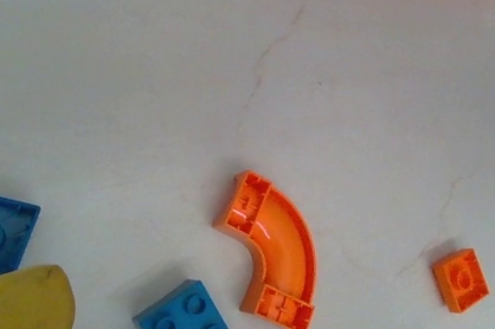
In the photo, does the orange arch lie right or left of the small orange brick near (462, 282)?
left
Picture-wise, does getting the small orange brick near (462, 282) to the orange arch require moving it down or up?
up
